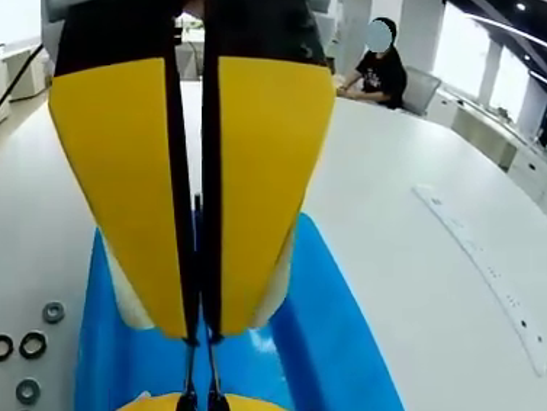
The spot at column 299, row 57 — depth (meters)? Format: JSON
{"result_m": 0.053}
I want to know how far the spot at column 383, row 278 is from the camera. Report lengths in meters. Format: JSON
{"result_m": 0.235}
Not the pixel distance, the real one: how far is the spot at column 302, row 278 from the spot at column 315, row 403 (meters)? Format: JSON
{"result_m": 0.072}
